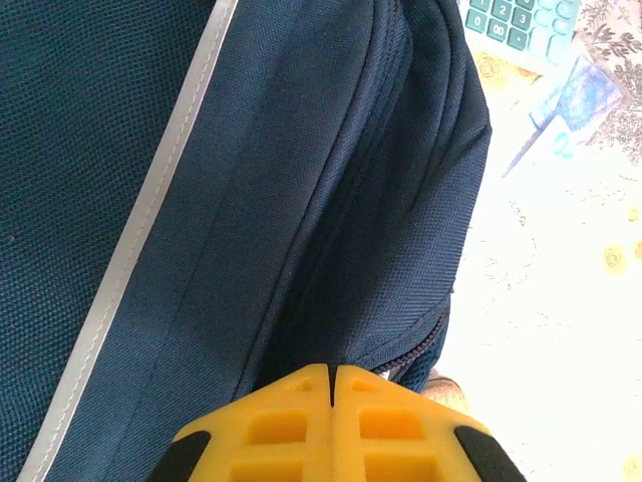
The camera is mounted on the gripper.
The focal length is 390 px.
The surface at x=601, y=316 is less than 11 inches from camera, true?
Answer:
No.
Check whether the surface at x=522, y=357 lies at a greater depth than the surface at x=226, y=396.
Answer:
Yes.
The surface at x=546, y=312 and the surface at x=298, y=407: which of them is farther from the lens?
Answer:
The surface at x=546, y=312.
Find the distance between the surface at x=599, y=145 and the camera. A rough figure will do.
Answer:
About 15 inches.
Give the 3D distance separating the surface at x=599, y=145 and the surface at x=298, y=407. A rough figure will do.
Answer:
About 17 inches.
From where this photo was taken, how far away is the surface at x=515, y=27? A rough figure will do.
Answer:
About 13 inches.
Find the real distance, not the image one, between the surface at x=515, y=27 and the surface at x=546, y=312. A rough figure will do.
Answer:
About 10 inches.
